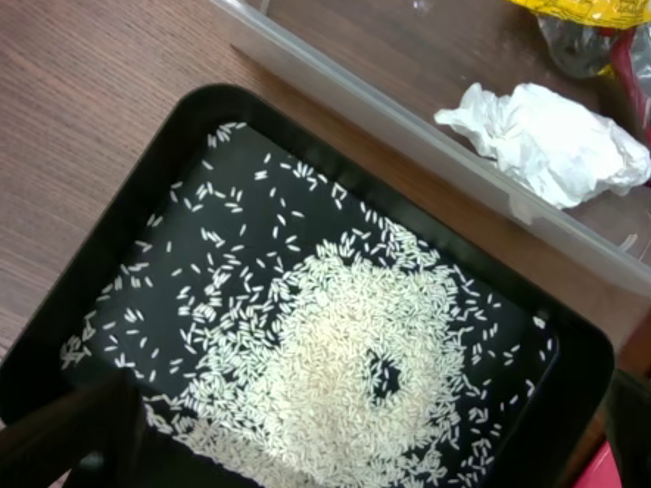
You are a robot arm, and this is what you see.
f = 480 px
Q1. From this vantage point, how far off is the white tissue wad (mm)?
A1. 254 mm.

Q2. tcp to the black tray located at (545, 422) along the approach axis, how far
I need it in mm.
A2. Close to 135 mm.

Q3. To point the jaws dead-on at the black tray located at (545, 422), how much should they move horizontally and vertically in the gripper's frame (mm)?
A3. It's 102 mm right and 162 mm down in the gripper's frame.

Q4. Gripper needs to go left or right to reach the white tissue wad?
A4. I'm going with right.

